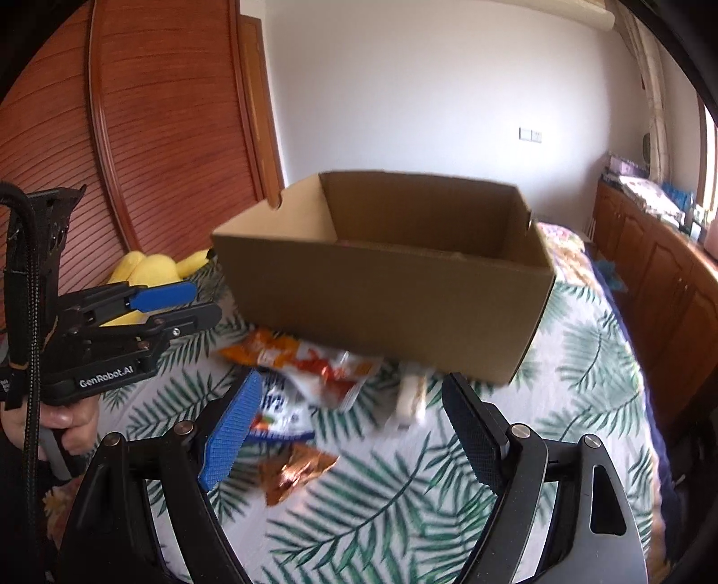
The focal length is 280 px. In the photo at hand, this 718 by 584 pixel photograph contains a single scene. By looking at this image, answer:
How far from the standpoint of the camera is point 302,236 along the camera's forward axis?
1.269 ft

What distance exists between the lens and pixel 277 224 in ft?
1.11

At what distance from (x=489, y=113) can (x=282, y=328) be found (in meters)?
1.90

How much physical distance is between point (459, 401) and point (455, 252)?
0.34m

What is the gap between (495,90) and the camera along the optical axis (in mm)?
1233

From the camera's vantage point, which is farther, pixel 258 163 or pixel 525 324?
pixel 258 163

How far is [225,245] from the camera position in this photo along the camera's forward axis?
0.799 ft

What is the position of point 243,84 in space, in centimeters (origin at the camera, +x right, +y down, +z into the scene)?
(-48.7, -95.8, 89.8)

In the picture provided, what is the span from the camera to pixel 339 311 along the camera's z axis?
0.23 meters

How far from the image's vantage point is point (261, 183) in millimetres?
1204

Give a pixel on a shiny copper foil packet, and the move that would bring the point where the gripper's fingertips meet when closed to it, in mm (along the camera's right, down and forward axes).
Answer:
[294, 471], offset (-40, 81, 28)

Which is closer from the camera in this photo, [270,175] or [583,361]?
[583,361]

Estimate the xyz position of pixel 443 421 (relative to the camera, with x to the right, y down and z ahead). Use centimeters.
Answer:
(7.4, 10.0, 19.9)

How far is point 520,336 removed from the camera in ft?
0.58

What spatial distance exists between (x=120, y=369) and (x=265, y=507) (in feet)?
0.45

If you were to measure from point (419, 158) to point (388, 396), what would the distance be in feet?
6.26

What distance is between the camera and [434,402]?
0.21 metres

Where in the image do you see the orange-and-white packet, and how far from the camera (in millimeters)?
(313, 364), 233 millimeters

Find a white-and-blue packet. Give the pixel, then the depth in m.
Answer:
(281,411), 0.206 m

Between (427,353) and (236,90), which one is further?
(236,90)
